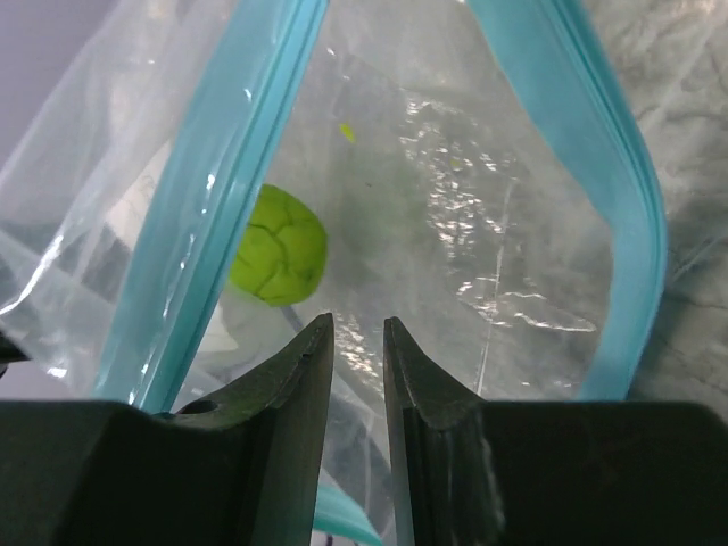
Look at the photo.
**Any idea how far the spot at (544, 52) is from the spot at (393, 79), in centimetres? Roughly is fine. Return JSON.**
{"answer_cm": 9}

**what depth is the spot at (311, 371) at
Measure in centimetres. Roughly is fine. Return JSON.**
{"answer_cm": 11}

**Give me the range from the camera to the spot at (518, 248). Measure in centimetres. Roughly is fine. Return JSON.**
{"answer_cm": 15}

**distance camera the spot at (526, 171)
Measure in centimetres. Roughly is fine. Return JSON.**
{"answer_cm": 14}

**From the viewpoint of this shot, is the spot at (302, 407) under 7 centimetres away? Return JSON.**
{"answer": false}

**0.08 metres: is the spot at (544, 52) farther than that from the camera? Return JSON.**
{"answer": true}

